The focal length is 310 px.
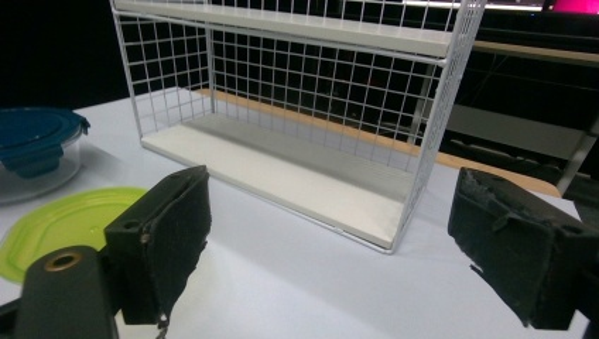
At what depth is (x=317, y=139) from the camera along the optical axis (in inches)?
21.01

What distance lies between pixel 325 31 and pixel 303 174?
195 millimetres

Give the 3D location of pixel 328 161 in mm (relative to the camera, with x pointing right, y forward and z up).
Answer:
(42, 439, 11)

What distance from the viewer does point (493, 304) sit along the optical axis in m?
0.264

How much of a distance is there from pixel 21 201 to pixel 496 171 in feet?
2.180

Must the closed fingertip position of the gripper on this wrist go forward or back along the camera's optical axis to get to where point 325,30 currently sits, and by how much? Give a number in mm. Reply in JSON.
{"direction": "forward", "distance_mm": 142}

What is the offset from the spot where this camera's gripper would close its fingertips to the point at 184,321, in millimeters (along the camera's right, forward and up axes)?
(-96, 119, -109)

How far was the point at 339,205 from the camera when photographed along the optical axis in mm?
352

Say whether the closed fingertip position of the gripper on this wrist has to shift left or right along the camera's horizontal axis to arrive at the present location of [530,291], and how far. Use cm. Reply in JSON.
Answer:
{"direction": "right", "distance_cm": 4.0}

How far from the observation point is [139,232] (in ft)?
0.200

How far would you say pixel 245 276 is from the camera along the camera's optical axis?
273 mm

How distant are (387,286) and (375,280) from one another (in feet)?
0.039

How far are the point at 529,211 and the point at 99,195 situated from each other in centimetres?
29.4

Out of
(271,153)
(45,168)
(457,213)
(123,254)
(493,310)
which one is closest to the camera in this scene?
(123,254)

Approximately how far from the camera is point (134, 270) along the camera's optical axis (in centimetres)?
6.3

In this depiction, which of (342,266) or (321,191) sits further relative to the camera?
(321,191)

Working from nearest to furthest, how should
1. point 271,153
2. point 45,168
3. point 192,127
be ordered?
point 45,168 → point 271,153 → point 192,127

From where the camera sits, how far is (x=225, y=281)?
10.45 inches

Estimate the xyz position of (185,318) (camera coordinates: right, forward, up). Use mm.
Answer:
(-87, 234, -115)

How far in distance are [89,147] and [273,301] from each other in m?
0.386

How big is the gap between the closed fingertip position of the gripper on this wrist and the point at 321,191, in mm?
263

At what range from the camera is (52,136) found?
0.334 metres

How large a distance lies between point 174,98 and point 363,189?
0.507m

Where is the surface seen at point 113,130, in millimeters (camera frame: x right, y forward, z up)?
(-313, 516, 65)

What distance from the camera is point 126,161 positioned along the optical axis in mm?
429

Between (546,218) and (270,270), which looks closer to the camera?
(546,218)
